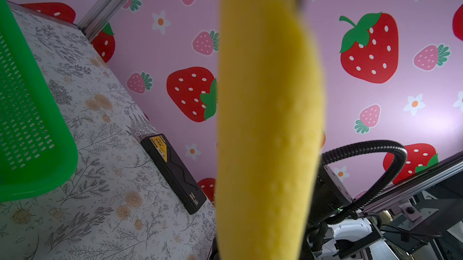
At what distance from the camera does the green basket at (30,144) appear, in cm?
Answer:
roughly 26.6 cm
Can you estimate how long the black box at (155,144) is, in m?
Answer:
roughly 0.244 m
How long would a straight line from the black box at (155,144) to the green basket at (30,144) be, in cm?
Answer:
roughly 28.8 cm
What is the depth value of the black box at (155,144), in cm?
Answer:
roughly 55.2 cm
